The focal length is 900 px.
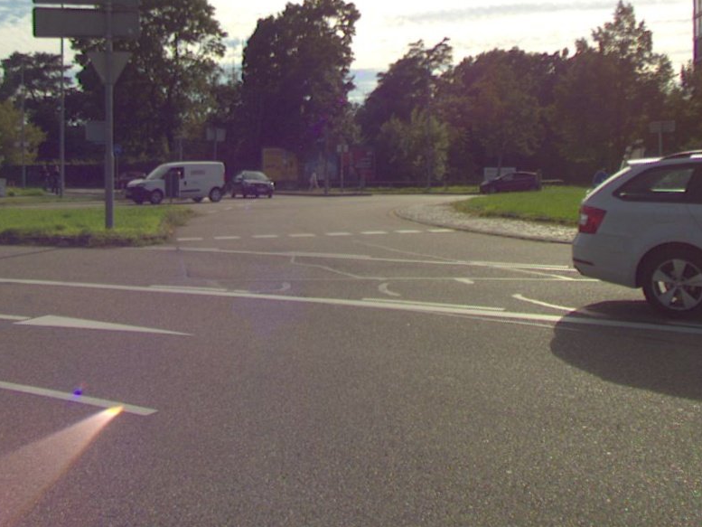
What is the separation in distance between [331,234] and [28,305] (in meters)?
9.56

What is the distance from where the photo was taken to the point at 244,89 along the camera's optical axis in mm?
75909

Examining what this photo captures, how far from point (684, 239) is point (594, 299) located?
0.96 metres

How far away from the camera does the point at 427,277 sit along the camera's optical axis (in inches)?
450

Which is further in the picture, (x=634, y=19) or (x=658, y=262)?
(x=634, y=19)

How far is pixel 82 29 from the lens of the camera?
1630 cm

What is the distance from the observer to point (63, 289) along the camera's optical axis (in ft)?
35.7

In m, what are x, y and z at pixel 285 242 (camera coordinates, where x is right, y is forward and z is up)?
(-1.21, 16.65, 0.37)

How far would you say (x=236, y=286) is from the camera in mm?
10997

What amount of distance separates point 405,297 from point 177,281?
3199mm

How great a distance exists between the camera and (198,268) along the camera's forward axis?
1277 cm

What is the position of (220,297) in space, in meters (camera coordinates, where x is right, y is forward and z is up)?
(-1.45, 10.02, -0.37)

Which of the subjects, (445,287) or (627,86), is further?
(627,86)

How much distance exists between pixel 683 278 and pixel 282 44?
66.8 meters

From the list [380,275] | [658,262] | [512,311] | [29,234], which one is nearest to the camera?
[658,262]

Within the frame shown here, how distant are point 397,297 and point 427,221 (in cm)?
1202

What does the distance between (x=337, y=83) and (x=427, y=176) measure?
11.8 metres

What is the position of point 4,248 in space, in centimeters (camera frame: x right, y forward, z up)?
(-633, 1607, 25)

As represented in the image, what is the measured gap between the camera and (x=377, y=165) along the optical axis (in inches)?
3131

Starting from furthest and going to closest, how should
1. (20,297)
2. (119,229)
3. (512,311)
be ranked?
(119,229), (20,297), (512,311)

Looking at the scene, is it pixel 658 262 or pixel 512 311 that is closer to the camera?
pixel 658 262

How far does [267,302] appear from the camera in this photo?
9.58 m

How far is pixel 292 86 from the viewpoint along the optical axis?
6931 centimetres
